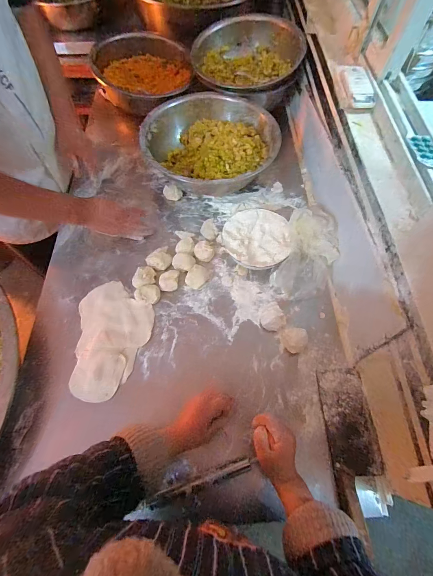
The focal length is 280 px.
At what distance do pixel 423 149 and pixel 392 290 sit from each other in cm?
29.6

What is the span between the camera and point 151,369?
1.965ft

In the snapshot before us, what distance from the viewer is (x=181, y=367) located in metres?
0.601

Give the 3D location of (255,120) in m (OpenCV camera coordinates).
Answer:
(0.121, -0.515, 0.869)

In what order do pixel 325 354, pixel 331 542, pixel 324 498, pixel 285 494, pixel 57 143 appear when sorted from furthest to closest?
1. pixel 57 143
2. pixel 325 354
3. pixel 324 498
4. pixel 285 494
5. pixel 331 542

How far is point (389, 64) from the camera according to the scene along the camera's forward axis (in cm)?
62.8

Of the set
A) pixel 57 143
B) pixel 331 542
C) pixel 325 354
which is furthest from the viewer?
pixel 57 143

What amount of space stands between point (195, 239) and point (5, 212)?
49.2 cm

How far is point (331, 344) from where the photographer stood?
2.069ft

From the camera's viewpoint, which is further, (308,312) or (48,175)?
(48,175)

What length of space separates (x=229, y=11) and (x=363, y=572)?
160.4 centimetres

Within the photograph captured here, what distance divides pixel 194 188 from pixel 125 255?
0.251 meters

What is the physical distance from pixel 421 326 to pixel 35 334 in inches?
29.30

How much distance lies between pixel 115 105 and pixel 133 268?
0.699m

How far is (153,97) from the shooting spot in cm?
93.5

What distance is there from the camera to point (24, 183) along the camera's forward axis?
70.3cm

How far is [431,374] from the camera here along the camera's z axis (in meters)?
0.415

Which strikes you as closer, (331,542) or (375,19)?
(331,542)

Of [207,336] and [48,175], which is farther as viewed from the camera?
[48,175]

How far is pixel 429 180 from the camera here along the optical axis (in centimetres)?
52.4

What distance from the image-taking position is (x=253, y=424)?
485 millimetres

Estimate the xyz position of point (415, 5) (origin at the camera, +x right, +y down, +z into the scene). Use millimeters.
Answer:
(389, -553, 558)

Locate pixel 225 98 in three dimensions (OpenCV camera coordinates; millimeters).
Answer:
(28, -577, 864)
